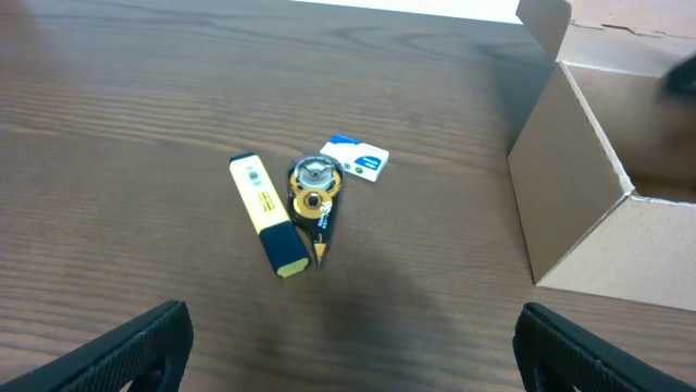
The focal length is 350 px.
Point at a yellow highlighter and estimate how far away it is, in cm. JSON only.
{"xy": [288, 257], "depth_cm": 23.3}
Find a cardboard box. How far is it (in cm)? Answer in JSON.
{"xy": [603, 157], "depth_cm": 19.4}
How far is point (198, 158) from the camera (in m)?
0.306
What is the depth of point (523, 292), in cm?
24.4
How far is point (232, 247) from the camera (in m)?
0.250
